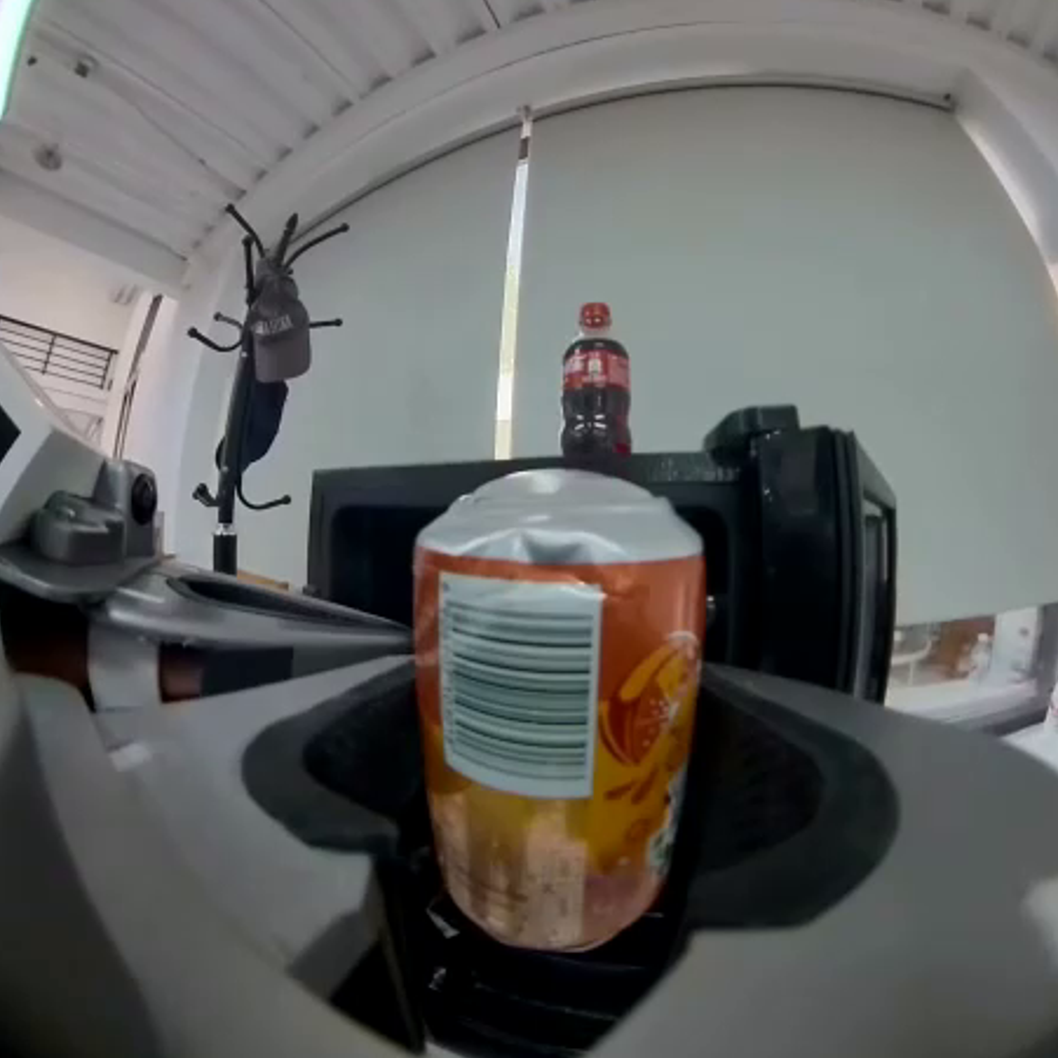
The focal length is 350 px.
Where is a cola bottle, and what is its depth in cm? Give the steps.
Pixel: (594, 367)
Endpoints: (564, 378), (629, 378)
Apparent size = 629 - 564 = 65 px
Physical size ≈ 5.5 cm
Depth = focal length · physical size / apparent size = 350 · 5.5 / 65 = 29.6 cm
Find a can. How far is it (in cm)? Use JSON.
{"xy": [559, 585], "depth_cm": 5.3}
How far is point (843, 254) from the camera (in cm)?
64.5
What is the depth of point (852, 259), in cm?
63.7
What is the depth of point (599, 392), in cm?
28.2
